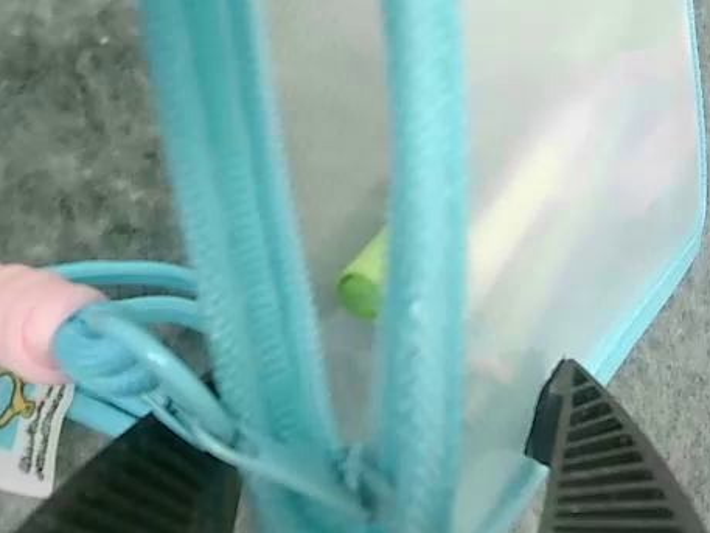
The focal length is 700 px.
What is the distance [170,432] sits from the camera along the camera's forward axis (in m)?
0.10

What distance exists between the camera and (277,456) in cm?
10.6

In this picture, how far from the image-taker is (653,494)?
95mm

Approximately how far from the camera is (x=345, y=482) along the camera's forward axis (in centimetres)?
10.8

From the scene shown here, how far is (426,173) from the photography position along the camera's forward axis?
9.2 cm

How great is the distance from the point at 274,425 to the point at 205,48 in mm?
55

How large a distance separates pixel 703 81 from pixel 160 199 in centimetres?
24.6

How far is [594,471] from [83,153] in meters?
0.14

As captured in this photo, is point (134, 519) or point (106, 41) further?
point (106, 41)

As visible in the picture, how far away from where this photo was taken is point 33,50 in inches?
6.61

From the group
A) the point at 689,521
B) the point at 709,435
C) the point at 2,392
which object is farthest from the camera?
the point at 709,435

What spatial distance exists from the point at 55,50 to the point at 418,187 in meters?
0.12

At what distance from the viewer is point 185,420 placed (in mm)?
102

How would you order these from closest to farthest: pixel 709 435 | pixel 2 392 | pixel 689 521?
pixel 689 521, pixel 2 392, pixel 709 435

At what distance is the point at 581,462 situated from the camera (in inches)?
4.08

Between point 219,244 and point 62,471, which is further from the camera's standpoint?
point 62,471

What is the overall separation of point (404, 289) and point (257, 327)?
0.02 meters

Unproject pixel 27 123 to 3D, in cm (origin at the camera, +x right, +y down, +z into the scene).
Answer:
(-7.8, -3.4, 16.6)

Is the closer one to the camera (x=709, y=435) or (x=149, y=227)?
(x=149, y=227)

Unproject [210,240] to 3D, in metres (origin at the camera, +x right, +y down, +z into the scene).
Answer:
(-0.020, -0.004, 0.097)

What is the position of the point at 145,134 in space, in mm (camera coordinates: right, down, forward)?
(-54, -34, 180)

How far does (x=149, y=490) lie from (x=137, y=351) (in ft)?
0.06

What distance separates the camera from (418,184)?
0.302ft
